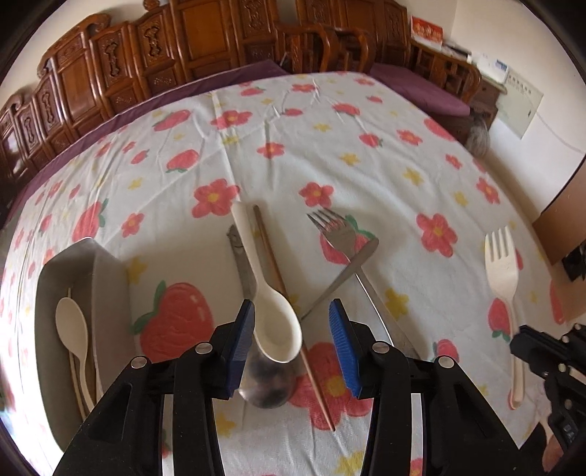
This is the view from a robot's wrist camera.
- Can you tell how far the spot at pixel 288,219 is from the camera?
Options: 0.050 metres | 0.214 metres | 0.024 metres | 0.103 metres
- 0.214 metres
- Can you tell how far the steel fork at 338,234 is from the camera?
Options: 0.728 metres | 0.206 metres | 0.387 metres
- 0.206 metres
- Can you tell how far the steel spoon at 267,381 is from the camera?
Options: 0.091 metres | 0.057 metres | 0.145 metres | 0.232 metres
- 0.145 metres
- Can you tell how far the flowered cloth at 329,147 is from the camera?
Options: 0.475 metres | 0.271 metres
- 0.271 metres
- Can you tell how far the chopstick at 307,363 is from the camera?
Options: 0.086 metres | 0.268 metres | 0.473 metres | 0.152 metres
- 0.152 metres
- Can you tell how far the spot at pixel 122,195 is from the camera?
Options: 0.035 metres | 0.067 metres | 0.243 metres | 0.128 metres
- 0.243 metres
